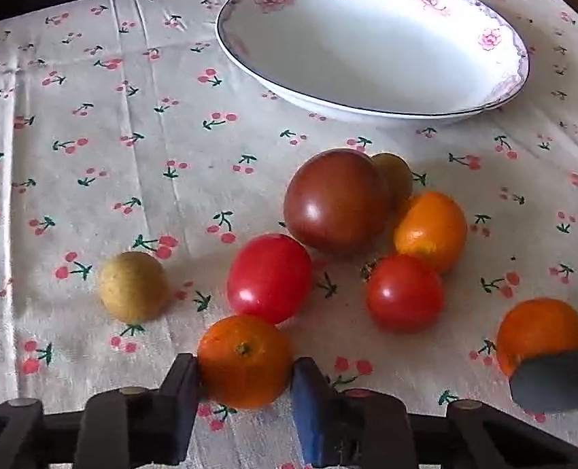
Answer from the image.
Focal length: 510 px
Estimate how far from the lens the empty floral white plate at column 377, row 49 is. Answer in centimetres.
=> 30.9 cm
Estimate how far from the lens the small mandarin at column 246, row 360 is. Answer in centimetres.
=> 14.7 cm
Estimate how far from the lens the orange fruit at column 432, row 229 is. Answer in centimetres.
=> 18.8 cm
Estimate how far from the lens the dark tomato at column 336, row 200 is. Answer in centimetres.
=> 18.4 cm
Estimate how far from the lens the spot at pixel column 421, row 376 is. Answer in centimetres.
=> 17.5 cm
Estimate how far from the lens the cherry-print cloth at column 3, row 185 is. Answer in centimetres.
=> 22.3 cm
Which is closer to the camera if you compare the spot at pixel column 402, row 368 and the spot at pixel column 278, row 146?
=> the spot at pixel column 402, row 368
